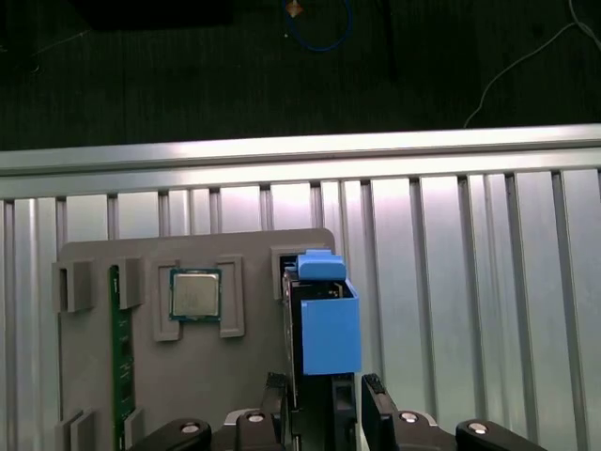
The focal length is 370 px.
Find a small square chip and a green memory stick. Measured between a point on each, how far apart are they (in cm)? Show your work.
Small square chip: at (194, 287), depth ≈ 26.3 cm
Green memory stick: at (124, 396), depth ≈ 25.6 cm
Gap across the image ≈ 9.0 cm
Depth gap = 26.3 − 25.6 = 0.7 cm
Straight-line distance = √(gap across the image² + depth gap²) = √(9.0² + 0.7²) = 9.0 cm
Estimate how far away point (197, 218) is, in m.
0.286
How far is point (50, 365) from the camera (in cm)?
27.4
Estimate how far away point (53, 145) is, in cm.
107.9
